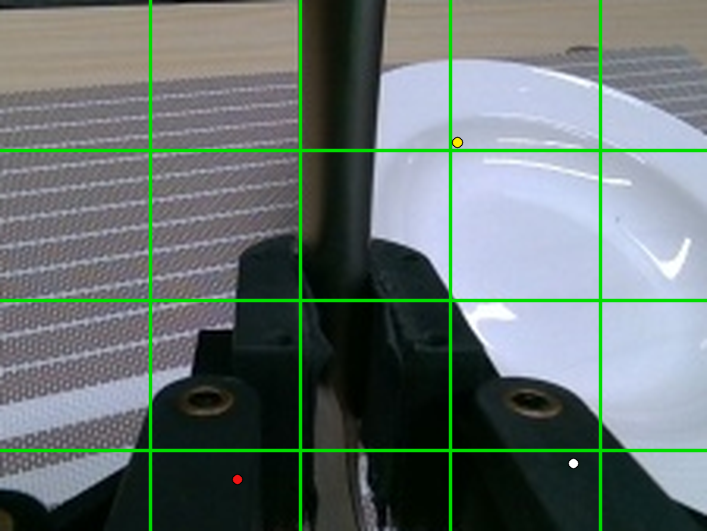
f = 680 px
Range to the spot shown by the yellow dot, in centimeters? 29.9cm
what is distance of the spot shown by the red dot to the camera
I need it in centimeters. 5.9cm
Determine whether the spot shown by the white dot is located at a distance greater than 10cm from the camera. No
